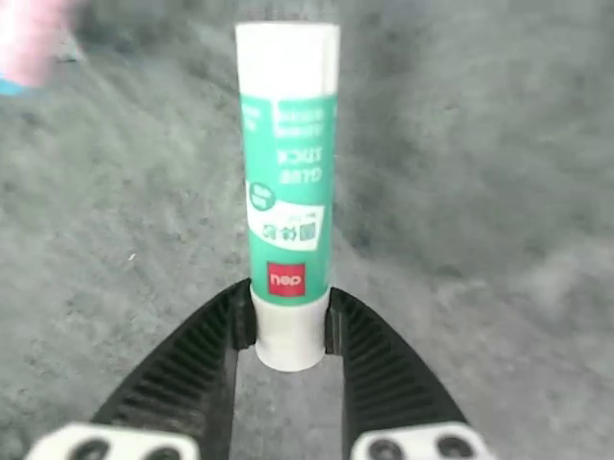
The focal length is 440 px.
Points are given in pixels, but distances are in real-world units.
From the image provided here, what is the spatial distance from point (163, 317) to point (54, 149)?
75mm

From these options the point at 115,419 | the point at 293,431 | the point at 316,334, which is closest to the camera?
the point at 115,419

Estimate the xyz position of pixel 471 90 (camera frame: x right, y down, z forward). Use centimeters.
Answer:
(5.4, -4.6, 14.5)

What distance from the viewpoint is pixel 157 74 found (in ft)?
0.467

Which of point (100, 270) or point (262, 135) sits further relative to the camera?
point (100, 270)

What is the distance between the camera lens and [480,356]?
0.610 feet

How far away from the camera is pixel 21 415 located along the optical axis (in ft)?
0.643

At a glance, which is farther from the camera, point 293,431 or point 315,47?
point 293,431

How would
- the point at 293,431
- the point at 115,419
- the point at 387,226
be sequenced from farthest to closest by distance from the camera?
the point at 293,431 → the point at 387,226 → the point at 115,419

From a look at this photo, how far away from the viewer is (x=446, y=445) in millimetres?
75

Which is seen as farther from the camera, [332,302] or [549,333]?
[549,333]

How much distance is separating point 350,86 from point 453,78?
34mm

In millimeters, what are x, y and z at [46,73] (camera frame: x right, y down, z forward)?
(-85, -51, 142)

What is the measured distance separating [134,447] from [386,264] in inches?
4.59

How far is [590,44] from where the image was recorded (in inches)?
5.50

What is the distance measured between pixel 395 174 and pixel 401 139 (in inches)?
0.49

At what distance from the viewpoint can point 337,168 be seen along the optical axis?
0.155 metres

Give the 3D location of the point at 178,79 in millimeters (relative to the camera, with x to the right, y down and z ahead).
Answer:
(-42, -49, 143)

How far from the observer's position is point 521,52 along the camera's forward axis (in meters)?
0.141

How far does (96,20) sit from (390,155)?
0.104 metres

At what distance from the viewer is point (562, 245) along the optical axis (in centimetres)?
16.7

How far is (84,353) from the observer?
0.184 metres

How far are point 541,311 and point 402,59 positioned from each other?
0.114m
